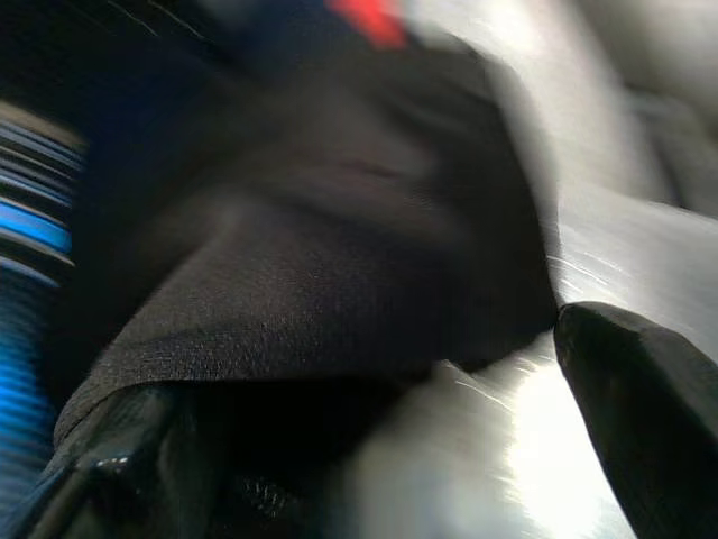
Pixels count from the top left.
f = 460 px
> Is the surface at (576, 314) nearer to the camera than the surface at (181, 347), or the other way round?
The surface at (181, 347)
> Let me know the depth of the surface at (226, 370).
68 millimeters
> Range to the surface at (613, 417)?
76 millimeters
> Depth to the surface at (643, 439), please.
68 millimeters
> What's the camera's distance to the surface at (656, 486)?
66 millimeters
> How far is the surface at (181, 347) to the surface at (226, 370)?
7 millimeters
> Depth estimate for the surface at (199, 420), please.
67 millimeters
